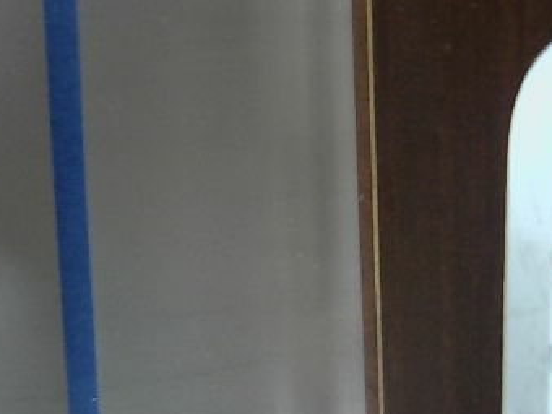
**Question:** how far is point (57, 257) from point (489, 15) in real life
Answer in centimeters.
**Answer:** 15.0 centimeters.

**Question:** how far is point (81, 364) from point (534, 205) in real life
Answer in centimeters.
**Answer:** 17.4 centimeters.

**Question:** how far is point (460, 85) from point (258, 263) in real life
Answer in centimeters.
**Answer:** 9.6 centimeters.

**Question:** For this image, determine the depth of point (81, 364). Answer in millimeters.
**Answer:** 251 millimeters.

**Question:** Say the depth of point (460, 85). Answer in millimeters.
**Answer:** 216 millimeters.

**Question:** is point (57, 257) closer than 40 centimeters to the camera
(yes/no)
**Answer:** Yes.

